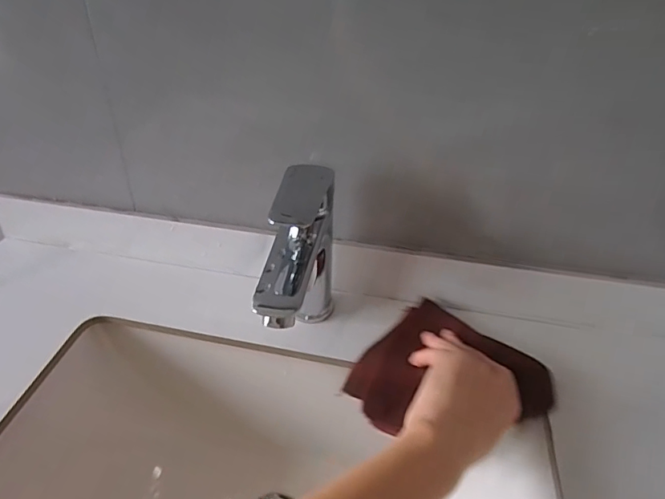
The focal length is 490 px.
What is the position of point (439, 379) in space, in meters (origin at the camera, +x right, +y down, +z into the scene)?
(0.079, 0.098, 0.370)

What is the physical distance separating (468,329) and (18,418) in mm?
413

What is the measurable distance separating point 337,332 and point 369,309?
1.91 inches

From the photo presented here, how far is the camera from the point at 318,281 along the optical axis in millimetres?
482

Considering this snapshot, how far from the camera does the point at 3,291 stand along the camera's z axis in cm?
48.7

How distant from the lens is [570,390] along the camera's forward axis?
0.439 meters

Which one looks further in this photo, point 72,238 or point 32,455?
point 72,238

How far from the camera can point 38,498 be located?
1.289ft

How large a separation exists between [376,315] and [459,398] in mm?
159

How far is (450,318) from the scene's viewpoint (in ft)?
1.590

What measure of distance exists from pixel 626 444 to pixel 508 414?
0.108m

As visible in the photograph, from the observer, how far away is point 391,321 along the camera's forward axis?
496mm

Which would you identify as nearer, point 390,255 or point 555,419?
point 555,419

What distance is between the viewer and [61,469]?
414mm

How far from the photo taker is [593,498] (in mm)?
367

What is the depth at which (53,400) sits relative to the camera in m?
0.426

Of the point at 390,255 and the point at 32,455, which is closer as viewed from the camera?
the point at 32,455

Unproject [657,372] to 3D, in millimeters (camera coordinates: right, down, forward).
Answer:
(290, 111, 458)

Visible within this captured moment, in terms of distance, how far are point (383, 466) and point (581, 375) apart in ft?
0.828

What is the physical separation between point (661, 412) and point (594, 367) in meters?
0.058

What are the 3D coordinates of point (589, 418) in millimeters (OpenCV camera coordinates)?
(214, 141, 421)
